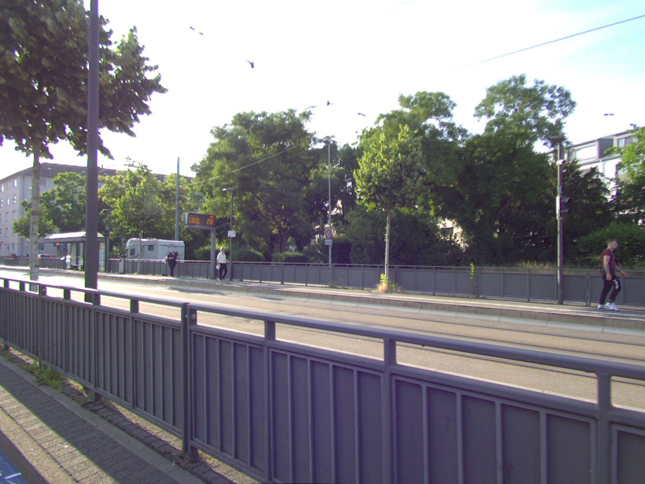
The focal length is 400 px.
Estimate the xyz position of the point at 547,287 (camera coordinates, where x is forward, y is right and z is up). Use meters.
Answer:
(11.83, 6.37, -1.26)

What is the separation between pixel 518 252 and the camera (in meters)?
25.1

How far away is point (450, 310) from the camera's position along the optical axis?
1065 cm

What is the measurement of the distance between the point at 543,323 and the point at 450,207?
51.0ft

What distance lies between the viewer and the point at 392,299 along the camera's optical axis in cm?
1207

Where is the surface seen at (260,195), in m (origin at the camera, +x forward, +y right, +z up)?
(30.29, -4.71, 3.40)

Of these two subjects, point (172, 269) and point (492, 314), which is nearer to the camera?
point (492, 314)

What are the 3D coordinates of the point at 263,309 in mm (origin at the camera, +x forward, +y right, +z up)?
(11904, -1784, -1959)

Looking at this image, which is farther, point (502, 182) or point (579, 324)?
point (502, 182)

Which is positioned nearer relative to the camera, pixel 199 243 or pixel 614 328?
pixel 614 328

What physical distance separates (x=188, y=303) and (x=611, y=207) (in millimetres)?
23964

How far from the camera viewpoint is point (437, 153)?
77.4 feet

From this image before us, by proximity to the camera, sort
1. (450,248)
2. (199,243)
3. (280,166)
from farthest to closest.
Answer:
(199,243) → (280,166) → (450,248)

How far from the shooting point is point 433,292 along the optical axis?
13.8 metres

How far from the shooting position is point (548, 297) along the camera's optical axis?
38.8 feet

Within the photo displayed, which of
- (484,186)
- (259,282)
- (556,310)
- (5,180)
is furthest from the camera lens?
(5,180)

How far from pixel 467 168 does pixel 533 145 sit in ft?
12.5

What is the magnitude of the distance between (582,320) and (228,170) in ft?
79.6

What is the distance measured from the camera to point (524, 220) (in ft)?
95.7

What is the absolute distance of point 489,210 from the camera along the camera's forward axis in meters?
26.0

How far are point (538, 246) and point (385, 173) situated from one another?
15.2 metres

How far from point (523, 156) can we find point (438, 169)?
15.8ft

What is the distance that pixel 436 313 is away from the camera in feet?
35.3
